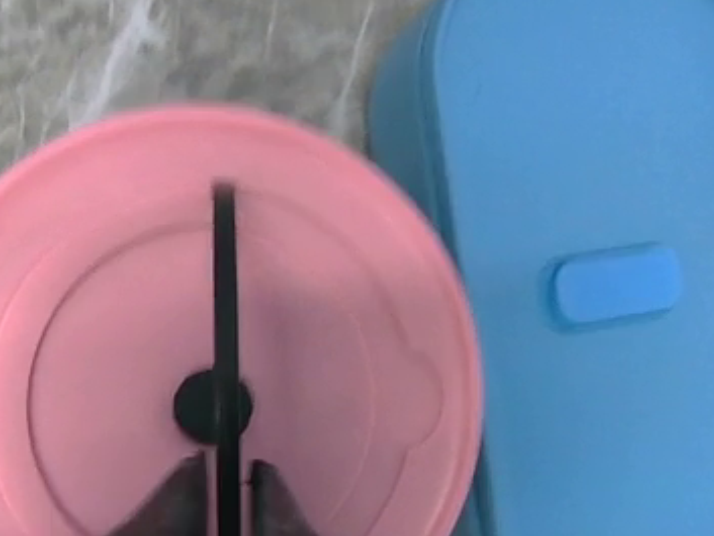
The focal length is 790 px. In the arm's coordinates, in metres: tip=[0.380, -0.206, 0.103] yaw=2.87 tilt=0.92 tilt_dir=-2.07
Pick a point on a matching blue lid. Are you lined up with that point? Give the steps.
Matching blue lid: pixel (567, 116)
Where the gripper would land if lowered straight down: (228, 477)
Offset right in the image ≈ 0.100 m
Offset up in the image ≈ 0.090 m
Image right, in the arm's axes = (cos(yaw), sin(yaw)) = (cos(2.87), sin(2.87)) = (-0.963, 0.268)
Image up, in the arm's axes = (-sin(yaw), cos(yaw)) = (-0.268, -0.963)
Move = offset right × image right + offset up × image up = 0.100 × (-0.963, 0.268) + 0.090 × (-0.268, -0.963) = (-0.120, -0.060) m
Goal = tip + move = (0.380, -0.206) + (-0.120, -0.060) = (0.260, -0.266) m
Distance to move = √((-0.120)² + (-0.060)²) = 0.134 m
Lined up (within 0.02 m)? 0.134 ≥ 0.02, so no
